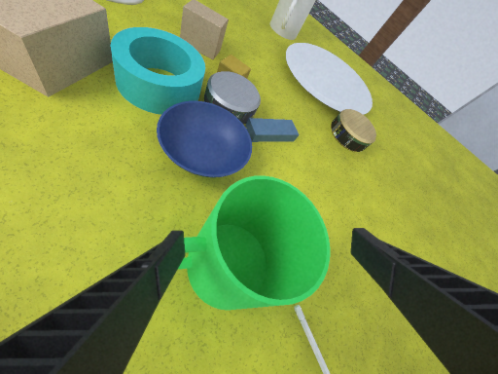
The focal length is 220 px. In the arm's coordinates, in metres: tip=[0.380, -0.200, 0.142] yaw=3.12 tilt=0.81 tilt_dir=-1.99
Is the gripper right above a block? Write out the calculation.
Block: at (271, 130)
Going straight down, the gripper lands at: (217, 273)
Error right in the picture ≈ 0.071 m
Error up in the picture ≈ 0.216 m
Picture right, in the arm's axes = (cos(yaw), sin(yaw)) = (cos(3.12), sin(3.12)) = (-1.000, 0.022)
Picture up, in the arm's axes = (-sin(yaw), cos(yaw)) = (-0.022, -1.000)
Move = error right × picture right + error up × picture up = 0.071 × (-1.000, 0.022) + 0.216 × (-0.022, -1.000) = (-0.076, -0.214) m
New position = tip + move = (0.380, -0.200) + (-0.076, -0.214) = (0.304, -0.414) m
Length of the move = √((-0.076)² + (-0.214)²) = 0.227 m
Lined up (within 0.02 m)? 0.227 ≥ 0.02, so no
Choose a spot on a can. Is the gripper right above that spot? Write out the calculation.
Can: at (232, 94)
Going straight down, the gripper lands at: (217, 273)
Error right in the picture ≈ 0.001 m
Error up in the picture ≈ 0.244 m
Picture right, in the arm's axes = (cos(yaw), sin(yaw)) = (cos(3.12), sin(3.12)) = (-1.000, 0.022)
Picture up, in the arm's axes = (-sin(yaw), cos(yaw)) = (-0.022, -1.000)
Move = error right × picture right + error up × picture up = 0.001 × (-1.000, 0.022) + 0.244 × (-0.022, -1.000) = (-0.006, -0.244) m
New position = tip + move = (0.380, -0.200) + (-0.006, -0.244) = (0.374, -0.444) m
Length of the move = √((-0.006)² + (-0.244)²) = 0.244 m
Lined up (within 0.02 m)? 0.244 ≥ 0.02, so no
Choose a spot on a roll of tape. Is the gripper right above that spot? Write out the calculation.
Roll of tape: at (158, 56)
Going straight down, the gripper lands at: (217, 273)
Error right in the picture ≈ -0.112 m
Error up in the picture ≈ 0.297 m
Picture right, in the arm's axes = (cos(yaw), sin(yaw)) = (cos(3.12), sin(3.12)) = (-1.000, 0.022)
Picture up, in the arm's axes = (-sin(yaw), cos(yaw)) = (-0.022, -1.000)
Move = error right × picture right + error up × picture up = -0.112 × (-1.000, 0.022) + 0.297 × (-0.022, -1.000) = (0.105, -0.299) m
New position = tip + move = (0.380, -0.200) + (0.105, -0.299) = (0.485, -0.499) m
Length of the move = √(0.105² + (-0.299)²) = 0.317 m
Lined up (within 0.02 m)? 0.317 ≥ 0.02, so no
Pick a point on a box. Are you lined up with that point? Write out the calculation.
Box: at (53, 42)
Going straight down, the gripper lands at: (217, 273)
Error right in the picture ≈ -0.201 m
Error up in the picture ≈ 0.209 m
Picture right, in the arm's axes = (cos(yaw), sin(yaw)) = (cos(3.12), sin(3.12)) = (-1.000, 0.022)
Picture up, in the arm's axes = (-sin(yaw), cos(yaw)) = (-0.022, -1.000)
Move = error right × picture right + error up × picture up = -0.201 × (-1.000, 0.022) + 0.209 × (-0.022, -1.000) = (0.196, -0.213) m
New position = tip + move = (0.380, -0.200) + (0.196, -0.213) = (0.576, -0.413) m
Length of the move = √(0.196² + (-0.213)²) = 0.289 m
Lined up (within 0.02 m)? 0.289 ≥ 0.02, so no
